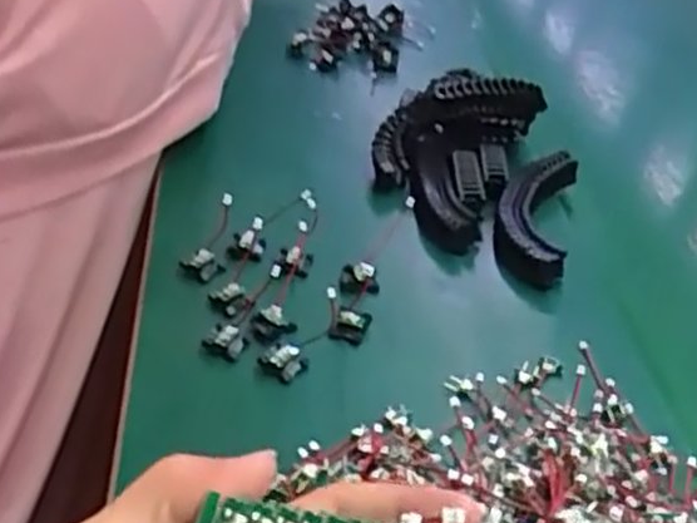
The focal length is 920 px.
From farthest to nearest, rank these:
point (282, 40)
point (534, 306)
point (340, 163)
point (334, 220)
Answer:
point (282, 40) → point (340, 163) → point (334, 220) → point (534, 306)

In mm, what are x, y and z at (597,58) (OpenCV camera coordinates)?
(517, -422, 1876)

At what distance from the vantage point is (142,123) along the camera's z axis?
653mm

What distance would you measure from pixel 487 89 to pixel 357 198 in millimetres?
131

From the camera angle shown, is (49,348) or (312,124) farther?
(312,124)

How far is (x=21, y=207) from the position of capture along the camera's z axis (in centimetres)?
63.4

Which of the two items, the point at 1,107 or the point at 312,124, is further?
the point at 312,124

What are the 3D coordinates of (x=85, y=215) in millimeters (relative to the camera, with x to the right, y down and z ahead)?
(-183, -32, 664)

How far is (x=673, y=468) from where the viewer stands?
18.06 inches

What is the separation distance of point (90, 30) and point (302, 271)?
19.9 cm

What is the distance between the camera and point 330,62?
905 mm

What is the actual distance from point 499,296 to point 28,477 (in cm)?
40.7

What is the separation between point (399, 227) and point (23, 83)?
10.23 inches

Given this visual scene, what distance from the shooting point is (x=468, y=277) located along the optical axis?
2.025 ft

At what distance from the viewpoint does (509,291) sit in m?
0.594

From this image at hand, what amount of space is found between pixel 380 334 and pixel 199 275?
12.5 cm

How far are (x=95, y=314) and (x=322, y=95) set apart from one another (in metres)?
0.287

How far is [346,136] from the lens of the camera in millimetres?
770

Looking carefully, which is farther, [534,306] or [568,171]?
[568,171]

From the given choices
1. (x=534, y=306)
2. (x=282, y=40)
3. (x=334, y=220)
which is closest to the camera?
(x=534, y=306)

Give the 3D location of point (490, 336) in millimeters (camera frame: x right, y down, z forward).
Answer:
(85, 45, 541)

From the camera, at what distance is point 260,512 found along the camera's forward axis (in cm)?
23.5

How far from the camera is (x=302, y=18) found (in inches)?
38.69
